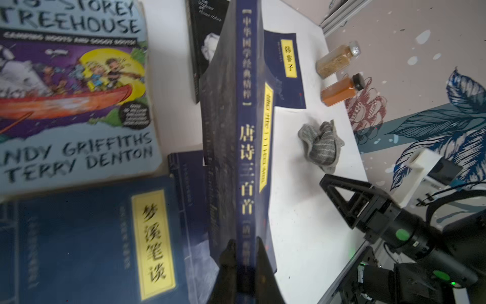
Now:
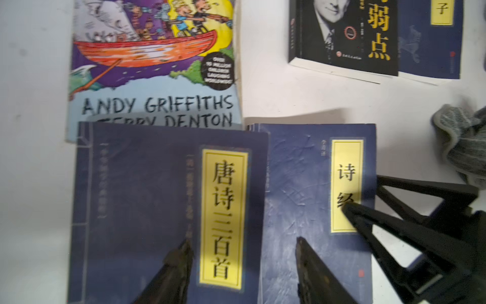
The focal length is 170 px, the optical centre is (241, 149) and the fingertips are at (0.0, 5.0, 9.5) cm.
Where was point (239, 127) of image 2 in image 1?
[160, 157]
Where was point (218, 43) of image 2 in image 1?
[133, 93]
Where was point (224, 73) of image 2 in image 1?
[141, 116]
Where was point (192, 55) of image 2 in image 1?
[109, 105]
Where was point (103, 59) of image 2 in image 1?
[10, 113]
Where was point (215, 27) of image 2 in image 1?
[129, 82]
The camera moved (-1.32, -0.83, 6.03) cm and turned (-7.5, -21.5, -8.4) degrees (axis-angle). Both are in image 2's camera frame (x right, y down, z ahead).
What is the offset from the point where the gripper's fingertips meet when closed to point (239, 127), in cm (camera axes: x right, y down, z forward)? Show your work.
Match in image 1: (160, 157)
Lens distortion: small, but non-square pixels can throw off triangulation
Estimated depth ≈ 14.6 cm
Right of the camera = (x - centre x) × depth / focal length = (239 - 241) × 14.6 / 170 = -0.2 cm
Down from the camera = (y - centre y) × depth / focal length = (127 - 149) × 14.6 / 170 = -1.9 cm
From the fingertips = (right, down, depth) - fingertips = (-0.2, -1.9, 14.6) - (0.0, 5.0, 9.5) = (-0.2, -6.9, 5.1) cm
Between the fingers? no
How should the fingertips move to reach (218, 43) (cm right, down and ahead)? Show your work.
Match in image 1: (133, 93)
Lens distortion: small
With the camera's turn undone = (133, 93) rotated by (7.5, 21.5, 8.4) degrees = (214, 67)
Parallax in y = 67 - 43 = 24 px
Pixels from centre = 67 - 149 = -82 px
Depth = (focal length × move down - pixels from centre × move ahead) / parallax = (170 × (-0.83) - (-82) × 6.03) / 24 = (-141.1 - (-494.46)) / 24 = 353.36 / 24 = 14.7 cm
Right of the camera ≈ -2.0 cm
Down from the camera ≈ -8.6 cm
From the fingertips = (right, down, depth) - fingertips = (-2.0, -8.6, 14.7) - (0.0, 5.0, 9.5) = (-2.0, -13.6, 5.2) cm
Between the fingers? no
